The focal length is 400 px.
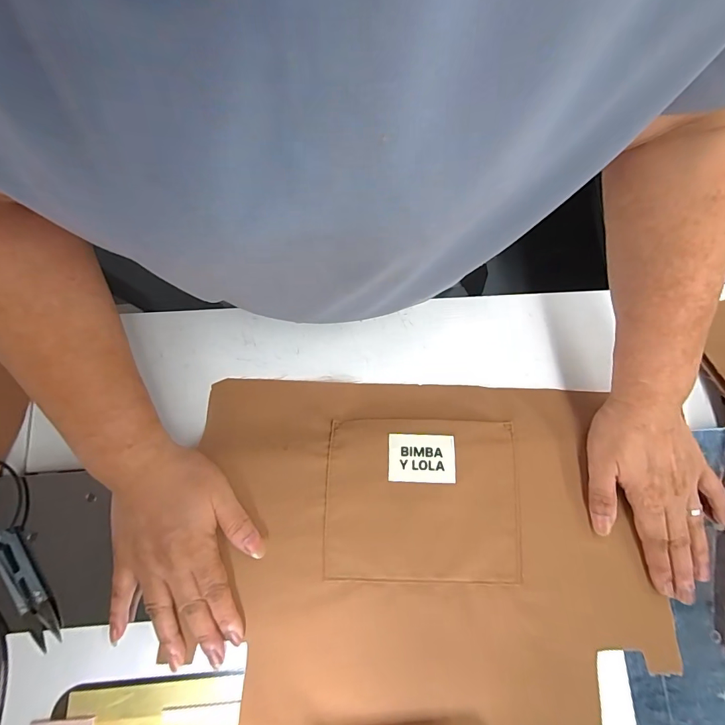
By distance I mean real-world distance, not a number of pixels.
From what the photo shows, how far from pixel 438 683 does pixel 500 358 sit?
0.28 metres

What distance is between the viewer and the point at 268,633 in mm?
325

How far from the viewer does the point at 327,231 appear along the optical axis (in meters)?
0.17

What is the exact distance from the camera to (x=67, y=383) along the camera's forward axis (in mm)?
282

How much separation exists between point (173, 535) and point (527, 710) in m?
0.31

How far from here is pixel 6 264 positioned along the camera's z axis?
9.89 inches

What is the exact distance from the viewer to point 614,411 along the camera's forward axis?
1.096ft

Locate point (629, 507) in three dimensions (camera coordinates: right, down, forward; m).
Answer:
(0.235, 0.128, 0.345)

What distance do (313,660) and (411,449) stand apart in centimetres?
18.1

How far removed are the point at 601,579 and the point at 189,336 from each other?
438mm

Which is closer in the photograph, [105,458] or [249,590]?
[105,458]

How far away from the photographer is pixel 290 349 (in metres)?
0.40

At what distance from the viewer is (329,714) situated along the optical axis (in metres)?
0.30

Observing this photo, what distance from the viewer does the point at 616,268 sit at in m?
0.31

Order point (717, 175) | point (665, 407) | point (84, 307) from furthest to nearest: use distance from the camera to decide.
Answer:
1. point (665, 407)
2. point (84, 307)
3. point (717, 175)

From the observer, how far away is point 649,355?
29.8cm

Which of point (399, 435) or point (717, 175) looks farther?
point (399, 435)

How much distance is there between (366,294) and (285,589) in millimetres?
254

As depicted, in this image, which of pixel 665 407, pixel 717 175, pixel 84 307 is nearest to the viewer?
pixel 717 175

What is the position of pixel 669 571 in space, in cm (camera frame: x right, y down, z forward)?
(25.6, 17.4, 32.7)

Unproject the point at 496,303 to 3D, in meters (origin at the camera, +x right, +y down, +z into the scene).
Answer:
(0.141, -0.062, 0.412)

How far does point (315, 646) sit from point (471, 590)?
13.5 centimetres

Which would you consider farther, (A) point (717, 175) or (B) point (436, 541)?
(B) point (436, 541)
